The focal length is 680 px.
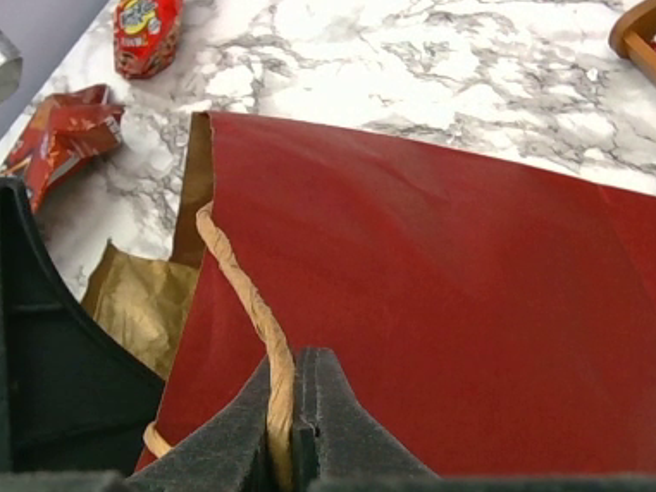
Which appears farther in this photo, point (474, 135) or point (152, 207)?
point (152, 207)

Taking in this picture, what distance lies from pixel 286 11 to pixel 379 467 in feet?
2.22

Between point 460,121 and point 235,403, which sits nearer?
point 235,403

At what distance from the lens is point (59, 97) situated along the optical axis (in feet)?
2.22

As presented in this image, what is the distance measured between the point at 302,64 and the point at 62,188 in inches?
11.06

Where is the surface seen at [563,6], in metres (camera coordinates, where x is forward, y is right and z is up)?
(0.568, 0.196, 0.199)

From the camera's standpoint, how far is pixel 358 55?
63.1 cm

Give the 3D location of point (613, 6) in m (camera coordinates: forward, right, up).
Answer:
(0.549, 0.230, 0.193)

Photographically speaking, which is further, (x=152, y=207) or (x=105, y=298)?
(x=152, y=207)

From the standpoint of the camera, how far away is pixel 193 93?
697 millimetres

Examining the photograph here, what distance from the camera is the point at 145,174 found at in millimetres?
670

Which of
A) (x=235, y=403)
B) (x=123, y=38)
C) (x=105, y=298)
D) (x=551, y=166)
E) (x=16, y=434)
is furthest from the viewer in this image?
(x=123, y=38)

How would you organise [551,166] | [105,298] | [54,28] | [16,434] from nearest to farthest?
[16,434] < [105,298] < [551,166] < [54,28]

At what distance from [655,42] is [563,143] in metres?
0.09

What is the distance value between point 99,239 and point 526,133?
0.40 meters

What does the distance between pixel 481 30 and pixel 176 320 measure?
0.40 m

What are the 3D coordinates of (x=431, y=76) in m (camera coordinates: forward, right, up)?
(0.587, 0.089, 0.145)

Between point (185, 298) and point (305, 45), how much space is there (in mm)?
392

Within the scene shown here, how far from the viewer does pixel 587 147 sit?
49.9cm

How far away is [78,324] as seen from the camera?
20.5 cm

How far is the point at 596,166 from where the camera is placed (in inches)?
19.26

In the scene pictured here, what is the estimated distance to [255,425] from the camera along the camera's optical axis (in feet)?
0.31

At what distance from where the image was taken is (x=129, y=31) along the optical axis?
70.9cm
